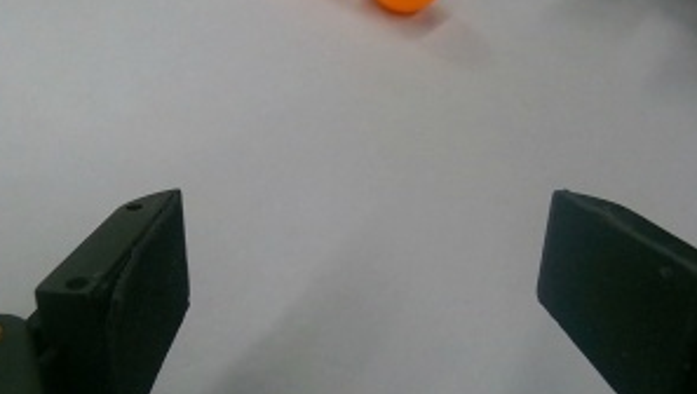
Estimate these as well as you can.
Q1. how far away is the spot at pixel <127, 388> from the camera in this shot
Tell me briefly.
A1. 2.7 in.

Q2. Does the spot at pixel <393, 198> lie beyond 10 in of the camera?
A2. no

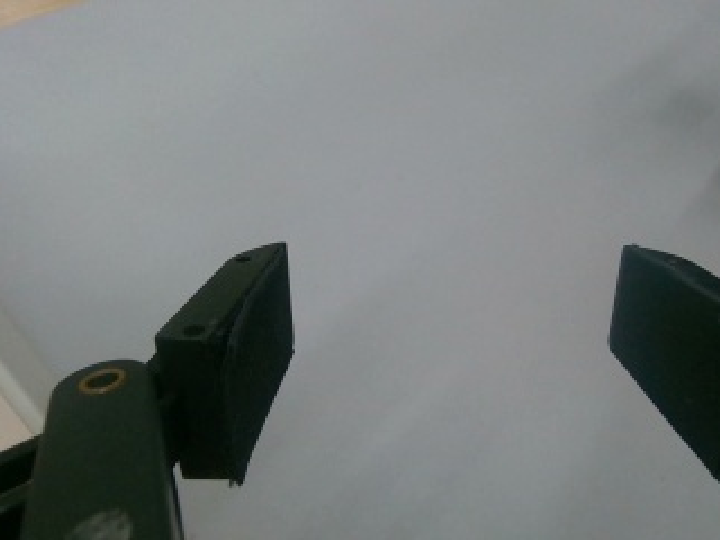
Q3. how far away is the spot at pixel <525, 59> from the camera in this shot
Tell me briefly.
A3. 13.6 in.

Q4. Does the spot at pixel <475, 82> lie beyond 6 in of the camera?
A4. yes

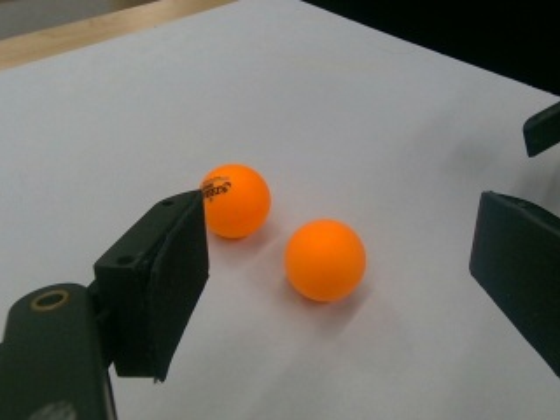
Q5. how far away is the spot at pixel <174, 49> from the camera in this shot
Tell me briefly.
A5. 14.7 in.

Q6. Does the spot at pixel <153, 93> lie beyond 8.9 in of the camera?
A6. yes

